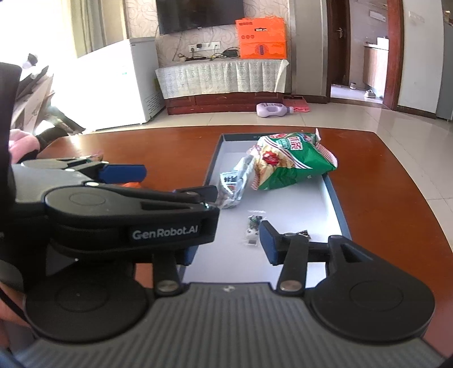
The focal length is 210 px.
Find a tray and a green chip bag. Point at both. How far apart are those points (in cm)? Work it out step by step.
Tray: at (309, 205), depth ≈ 28.2 cm
Green chip bag: at (286, 158), depth ≈ 28.1 cm
Offset in the image plane ≈ 7.3 cm
Depth offset = 28.2 - 28.1 = 0.1 cm
Total distance = sqrt(offset in the image plane^2 + depth offset^2) = sqrt(7.3^2 + 0.1^2) = 7.3 cm
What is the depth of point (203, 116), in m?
1.91
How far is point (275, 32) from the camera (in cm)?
139.6
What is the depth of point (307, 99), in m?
2.04
